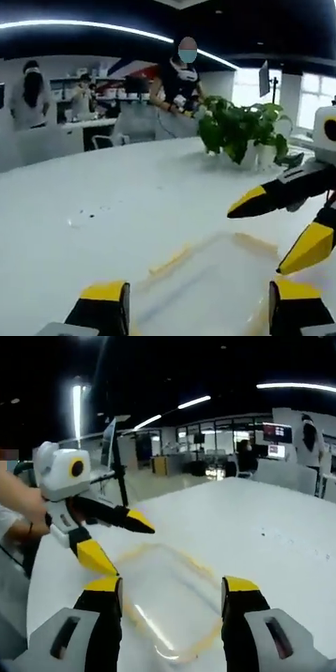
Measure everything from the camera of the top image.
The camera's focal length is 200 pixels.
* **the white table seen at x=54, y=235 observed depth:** 32 centimetres
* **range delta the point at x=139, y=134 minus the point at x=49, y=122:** 52 centimetres
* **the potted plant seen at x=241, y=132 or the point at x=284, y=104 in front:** The potted plant seen at x=241, y=132
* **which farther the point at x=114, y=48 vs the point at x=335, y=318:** The point at x=114, y=48
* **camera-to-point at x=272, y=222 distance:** 37 centimetres
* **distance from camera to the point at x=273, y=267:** 25 centimetres
